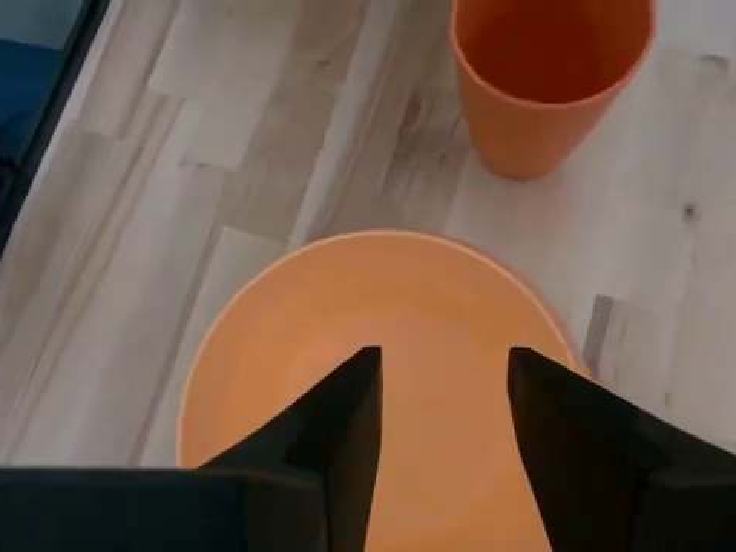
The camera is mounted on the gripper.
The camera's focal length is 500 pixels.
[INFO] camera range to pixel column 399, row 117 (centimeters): 30.6
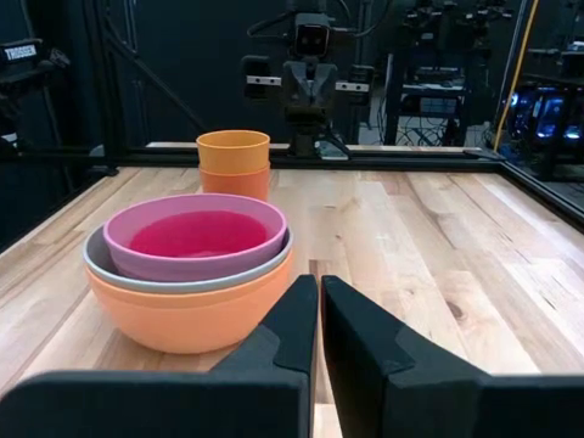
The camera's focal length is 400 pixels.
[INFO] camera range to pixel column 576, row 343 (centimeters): 33.6
